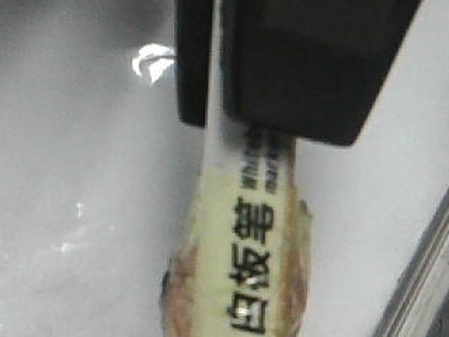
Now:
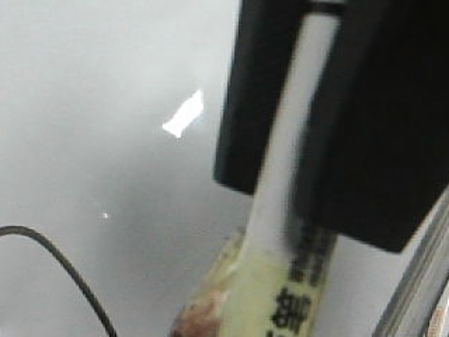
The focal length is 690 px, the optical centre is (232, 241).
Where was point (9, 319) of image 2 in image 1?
[137, 92]
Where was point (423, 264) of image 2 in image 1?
out of view
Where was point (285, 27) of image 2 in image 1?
moved
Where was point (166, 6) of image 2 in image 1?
out of view
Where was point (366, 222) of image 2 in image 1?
moved
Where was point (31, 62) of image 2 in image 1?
out of view
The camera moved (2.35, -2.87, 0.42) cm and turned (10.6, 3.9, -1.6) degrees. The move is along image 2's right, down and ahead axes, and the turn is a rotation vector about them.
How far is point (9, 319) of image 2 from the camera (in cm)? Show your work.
Match in image 1: (137, 92)
Lens distortion: small
Corrected for the turn = (137, 92) rotated by (-10.6, -3.9, 1.6) degrees = (94, 218)
Parallax in y = 218 - 319 = -101 px
Pixels from centre = 218 - 241 = -23 px
Depth = (focal length × move down - pixels from centre × move ahead) / parallax = (690 × (-2.87) - (-23) × 0.42) / (-101) = (-1980.3 - (-9.66)) / (-101) = -1970.64 / (-101) = 19.5 cm
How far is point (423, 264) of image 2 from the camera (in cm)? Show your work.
Match in image 1: out of view, so can't triangulate
Depth by eye ≈ 31.0 cm
